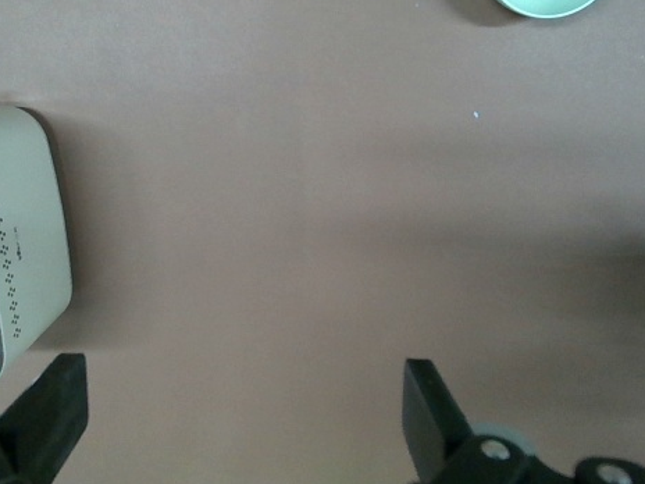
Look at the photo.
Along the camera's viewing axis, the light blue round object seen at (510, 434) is 25.7 inches out.
